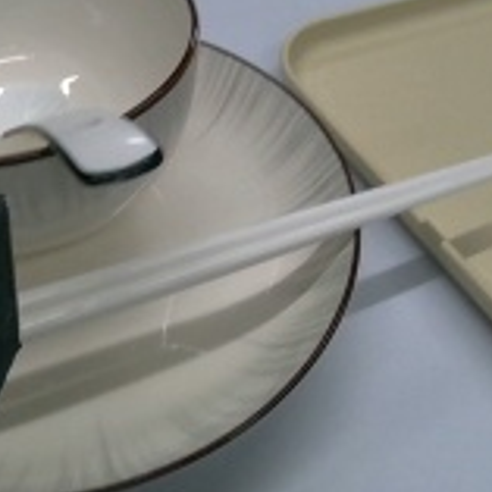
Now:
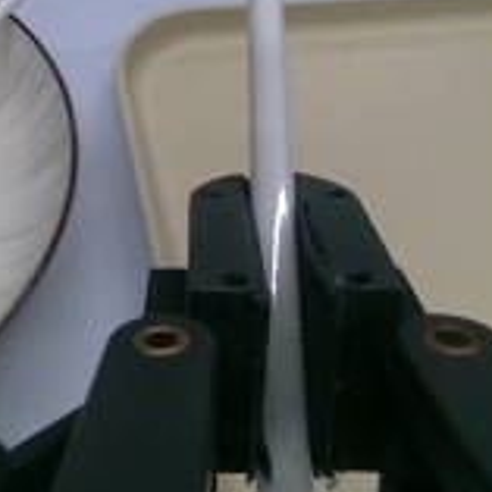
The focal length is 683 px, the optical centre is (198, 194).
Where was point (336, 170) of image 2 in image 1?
[483, 120]
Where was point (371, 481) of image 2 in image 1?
out of view
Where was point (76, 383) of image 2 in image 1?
[381, 310]
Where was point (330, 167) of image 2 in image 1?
[477, 119]
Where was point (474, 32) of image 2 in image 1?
out of view
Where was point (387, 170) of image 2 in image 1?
out of view
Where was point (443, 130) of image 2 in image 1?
out of view
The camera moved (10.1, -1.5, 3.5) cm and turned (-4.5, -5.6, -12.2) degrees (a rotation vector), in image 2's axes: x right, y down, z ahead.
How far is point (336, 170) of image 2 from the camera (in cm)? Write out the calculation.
In image 1: (483, 120)
Lens distortion: small
With the camera's turn undone = (483, 120) rotated by (4.5, 5.6, 12.2) degrees = (583, 134)
Shift in x = 583 - 336 = 247 px
Pixels from centre = 583 - 198 = 385 px
Depth = (focal length * move right - pixels from centre * move ahead) / shift = (683 * 10.1 - 385 * 3.5) / 247 = (6898.3 - 1347.5) / 247 = 5550.8 / 247 = 22.5 cm
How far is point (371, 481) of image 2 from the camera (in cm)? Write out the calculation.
In image 1: out of view, so can't triangulate
Depth by eye: about 16.2 cm
